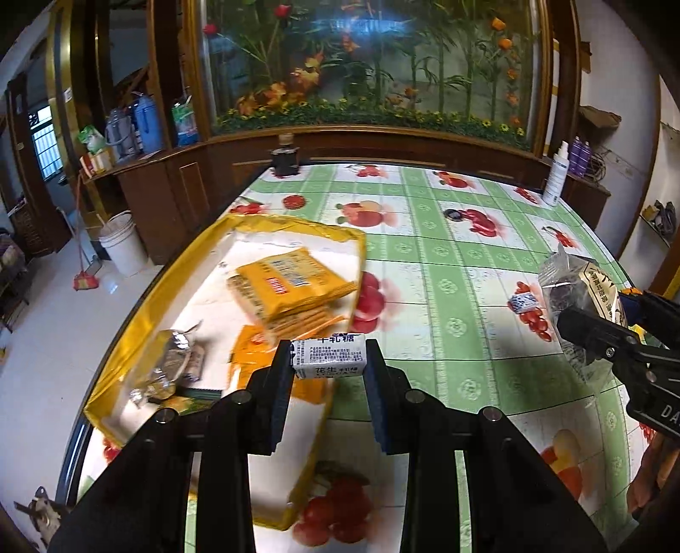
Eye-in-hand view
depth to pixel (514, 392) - 17.4 cm
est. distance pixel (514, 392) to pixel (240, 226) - 36.2 cm
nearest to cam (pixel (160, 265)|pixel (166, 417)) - Pixel (166, 417)
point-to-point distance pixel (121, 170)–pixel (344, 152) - 125.8 cm
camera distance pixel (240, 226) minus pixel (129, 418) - 16.2 cm
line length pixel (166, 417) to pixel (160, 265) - 183.8 cm
